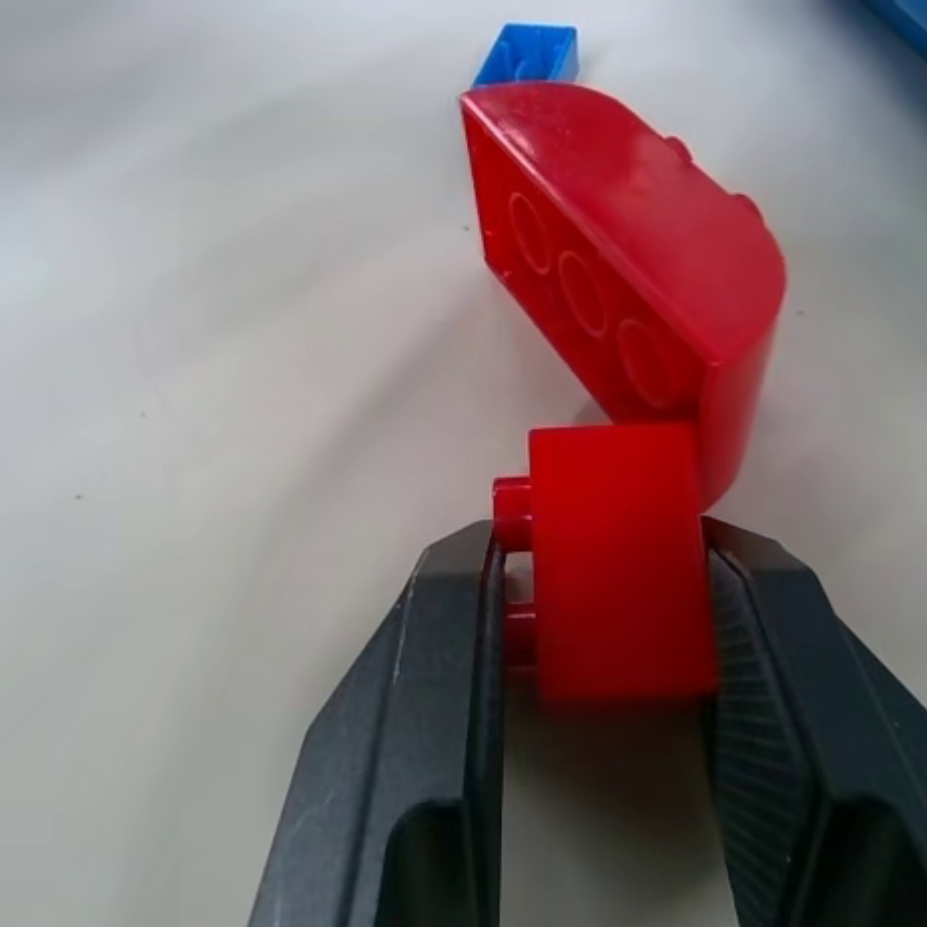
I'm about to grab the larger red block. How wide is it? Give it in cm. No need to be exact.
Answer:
3
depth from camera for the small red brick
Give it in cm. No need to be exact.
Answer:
8
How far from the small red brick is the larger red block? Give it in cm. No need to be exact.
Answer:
4
